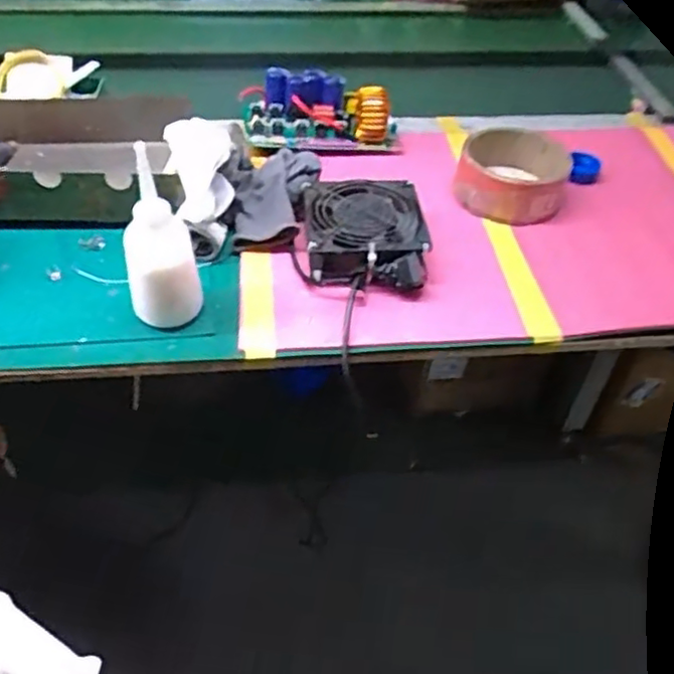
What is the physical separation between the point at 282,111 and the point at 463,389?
33.67 inches

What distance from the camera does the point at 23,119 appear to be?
2.672ft

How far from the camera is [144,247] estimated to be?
22.23 inches

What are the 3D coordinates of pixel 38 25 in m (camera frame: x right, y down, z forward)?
(-0.547, -0.571, 1.226)

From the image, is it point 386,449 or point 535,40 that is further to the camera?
point 386,449

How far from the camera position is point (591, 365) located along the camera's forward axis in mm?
1423

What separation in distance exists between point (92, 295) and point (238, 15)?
0.79 metres

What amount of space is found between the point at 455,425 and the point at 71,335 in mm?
1096

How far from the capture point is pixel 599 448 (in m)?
1.50

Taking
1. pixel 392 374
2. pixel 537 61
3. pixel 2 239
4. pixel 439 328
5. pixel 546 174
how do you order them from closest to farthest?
pixel 439 328 → pixel 2 239 → pixel 546 174 → pixel 537 61 → pixel 392 374

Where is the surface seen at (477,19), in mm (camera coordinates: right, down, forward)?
(257, -582, 1225)

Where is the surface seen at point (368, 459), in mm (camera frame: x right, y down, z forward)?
(74, 285, 1557)

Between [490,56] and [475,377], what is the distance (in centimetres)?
66.8

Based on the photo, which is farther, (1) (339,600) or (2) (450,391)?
(2) (450,391)

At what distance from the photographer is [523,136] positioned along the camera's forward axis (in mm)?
795

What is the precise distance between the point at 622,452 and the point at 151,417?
103.6cm

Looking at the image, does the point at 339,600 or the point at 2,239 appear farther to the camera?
the point at 339,600

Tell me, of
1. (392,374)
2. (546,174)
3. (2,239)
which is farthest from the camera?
(392,374)

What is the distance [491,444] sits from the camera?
5.107 feet

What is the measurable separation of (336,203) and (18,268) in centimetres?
33.1

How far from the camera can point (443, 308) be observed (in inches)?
26.08

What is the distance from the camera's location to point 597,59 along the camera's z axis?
107.7cm

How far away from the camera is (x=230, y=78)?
102.8 cm
